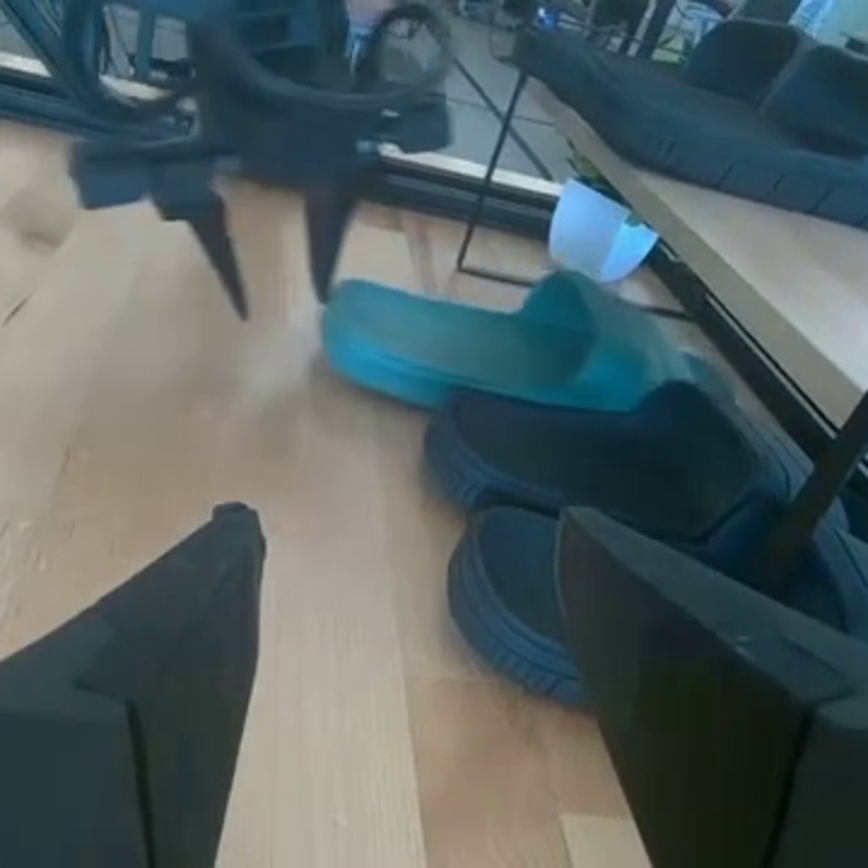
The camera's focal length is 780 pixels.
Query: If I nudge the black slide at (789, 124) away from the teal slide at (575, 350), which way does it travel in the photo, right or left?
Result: Right.
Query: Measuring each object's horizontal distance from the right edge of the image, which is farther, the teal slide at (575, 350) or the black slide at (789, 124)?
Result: The teal slide.
